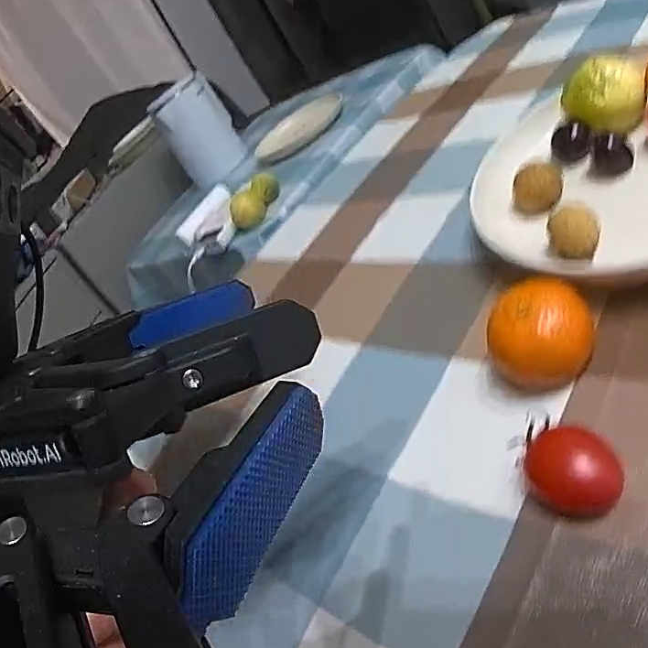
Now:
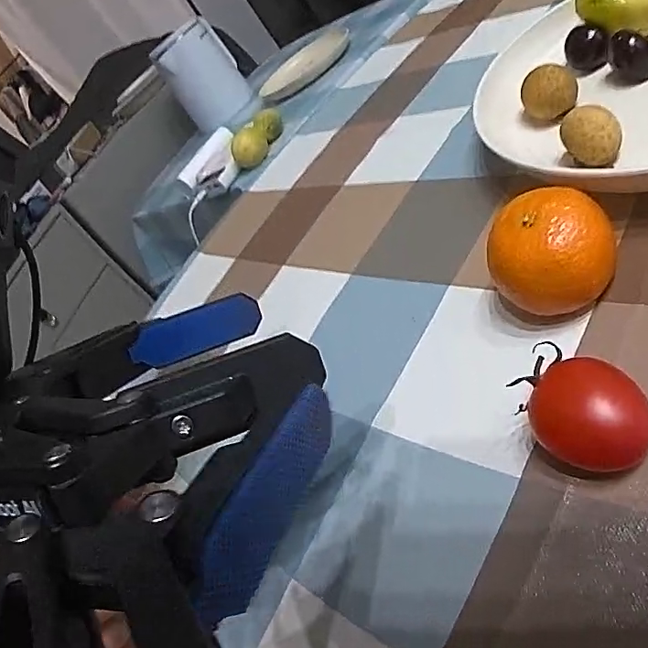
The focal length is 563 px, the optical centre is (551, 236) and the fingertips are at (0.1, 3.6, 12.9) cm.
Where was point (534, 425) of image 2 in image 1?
[528, 475]
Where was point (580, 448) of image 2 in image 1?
[565, 495]
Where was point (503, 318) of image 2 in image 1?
[500, 390]
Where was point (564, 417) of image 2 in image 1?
[552, 470]
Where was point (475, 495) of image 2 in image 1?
[479, 532]
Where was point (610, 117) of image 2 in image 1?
[591, 216]
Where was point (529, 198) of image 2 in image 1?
[522, 289]
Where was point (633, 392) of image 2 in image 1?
[608, 451]
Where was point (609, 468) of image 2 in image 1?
[587, 511]
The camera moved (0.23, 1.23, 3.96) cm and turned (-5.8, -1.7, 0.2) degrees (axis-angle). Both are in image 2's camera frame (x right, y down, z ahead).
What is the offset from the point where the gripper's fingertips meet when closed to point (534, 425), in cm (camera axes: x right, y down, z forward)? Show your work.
Match in image 1: (528, 475)
Lens distortion: too large to triangulate
Estimated depth ≈ 14.5 cm
Right of the camera ≈ -0.5 cm
Down from the camera ≈ 5.1 cm
From the fingertips = (right, down, depth) − fingertips = (-0.5, 5.1, 14.5) − (0.1, 3.6, 12.9) = (-0.6, 1.5, 1.6) cm
Between the fingers? maybe
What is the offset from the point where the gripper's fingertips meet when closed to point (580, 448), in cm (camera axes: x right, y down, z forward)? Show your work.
Match in image 1: (565, 495)
Lens distortion: too large to triangulate
Estimated depth ≈ 13.6 cm
Right of the camera ≈ 0.7 cm
Down from the camera ≈ 5.4 cm
From the fingertips = (right, down, depth) − fingertips = (0.7, 5.4, 13.6) − (0.1, 3.6, 12.9) = (0.6, 1.8, 0.7) cm
Between the fingers? no
